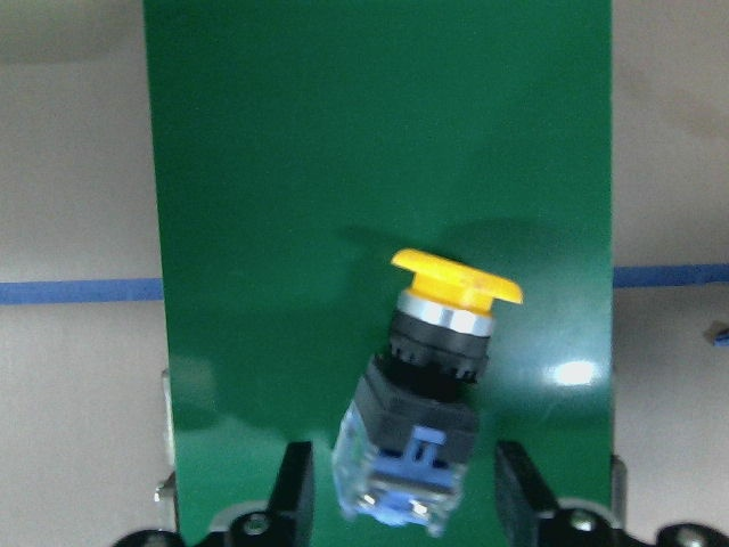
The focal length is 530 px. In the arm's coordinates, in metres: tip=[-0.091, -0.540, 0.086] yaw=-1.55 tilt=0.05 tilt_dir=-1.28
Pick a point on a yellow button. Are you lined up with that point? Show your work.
Yellow button: pixel (428, 399)
Going straight down, the gripper lands at: (408, 464)
Offset right in the picture ≈ 0.005 m
Offset up in the picture ≈ 0.022 m
Picture right, in the arm's axes = (cos(yaw), sin(yaw)) = (cos(-1.55), sin(-1.55)) = (0.021, -1.000)
Picture up, in the arm's axes = (-sin(yaw), cos(yaw)) = (1.000, 0.021)
Move = offset right × picture right + offset up × picture up = 0.005 × (0.021, -1.000) + 0.022 × (1.000, 0.021) = (0.022, -0.005) m
Goal = tip + move = (-0.091, -0.540) + (0.022, -0.005) = (-0.069, -0.545) m
Length of the move = √(0.022² + (-0.005)²) = 0.023 m
Lined up (within 0.02 m)? 0.023 ≥ 0.02, so no
